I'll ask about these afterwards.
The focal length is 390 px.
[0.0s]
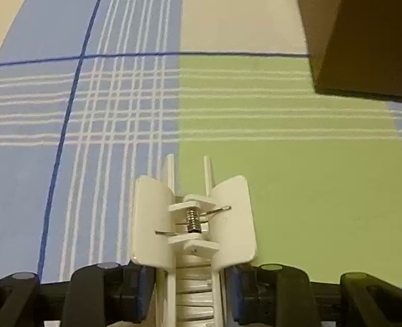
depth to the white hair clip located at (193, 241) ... 12.6 cm
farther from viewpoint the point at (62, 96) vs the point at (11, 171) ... The point at (62, 96)
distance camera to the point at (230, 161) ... 22.5 cm
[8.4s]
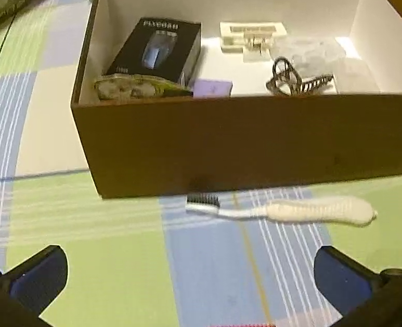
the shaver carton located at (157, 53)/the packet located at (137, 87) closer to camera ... The packet
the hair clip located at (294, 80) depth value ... 44.8 cm
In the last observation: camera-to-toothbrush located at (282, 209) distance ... 34.5 cm
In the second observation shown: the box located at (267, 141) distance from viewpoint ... 31.4 cm
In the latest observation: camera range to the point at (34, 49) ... 50.4 cm
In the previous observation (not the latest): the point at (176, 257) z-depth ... 12.9 cm
